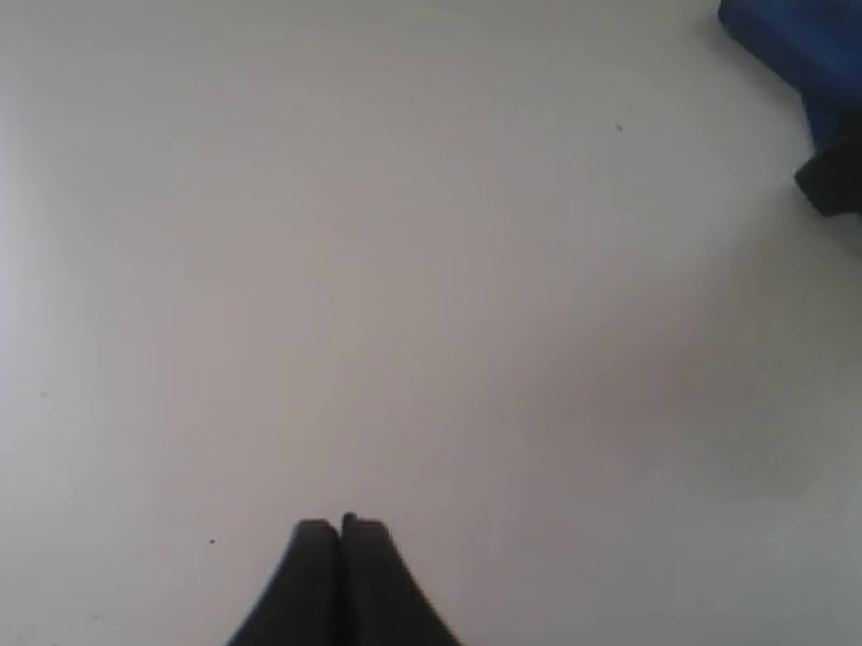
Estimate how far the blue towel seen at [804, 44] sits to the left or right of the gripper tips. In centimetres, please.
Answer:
About 21.8 centimetres to the right.
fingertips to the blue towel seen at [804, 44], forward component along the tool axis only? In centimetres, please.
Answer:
Around 30.6 centimetres forward.
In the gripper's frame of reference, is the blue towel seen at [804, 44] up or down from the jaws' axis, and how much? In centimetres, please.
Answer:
Should be 7.6 centimetres up.
